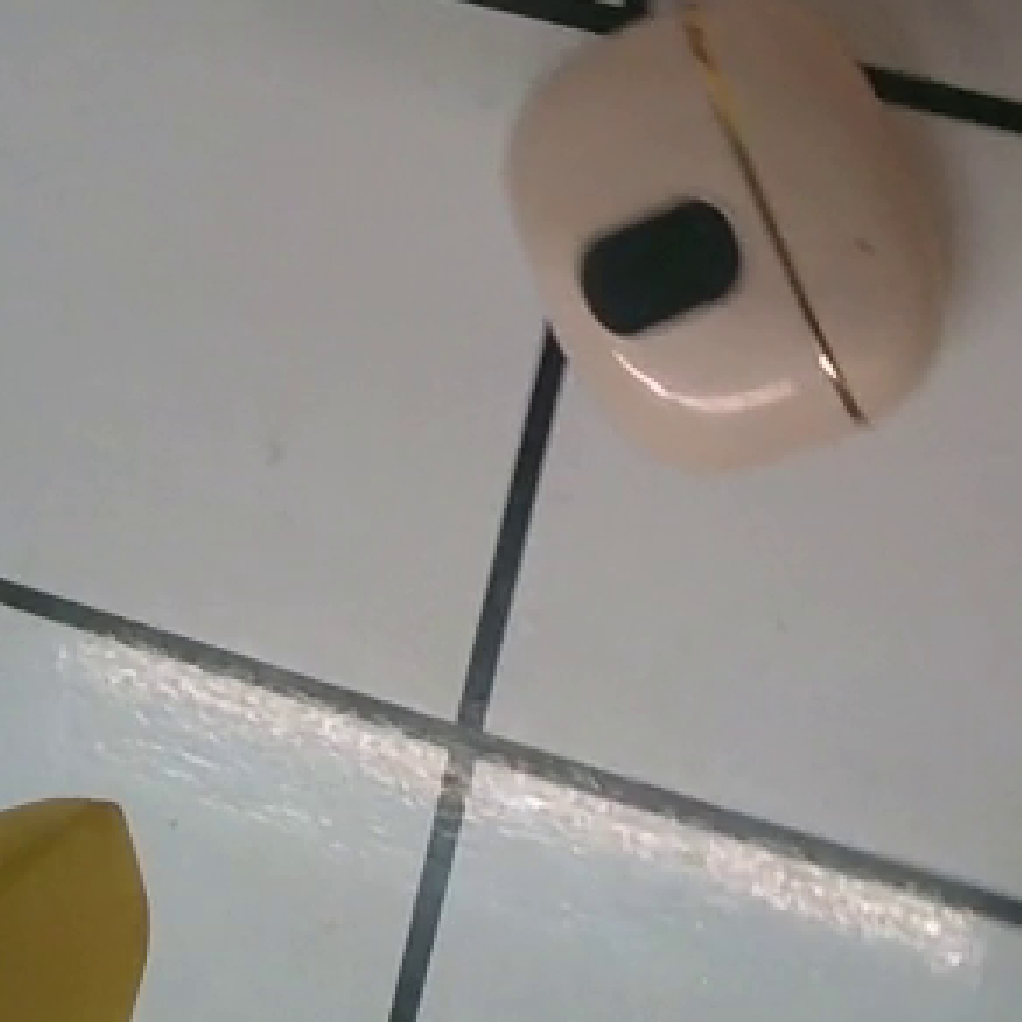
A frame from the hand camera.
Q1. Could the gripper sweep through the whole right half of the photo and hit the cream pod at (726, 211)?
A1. yes

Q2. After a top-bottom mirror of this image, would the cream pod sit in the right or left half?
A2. right

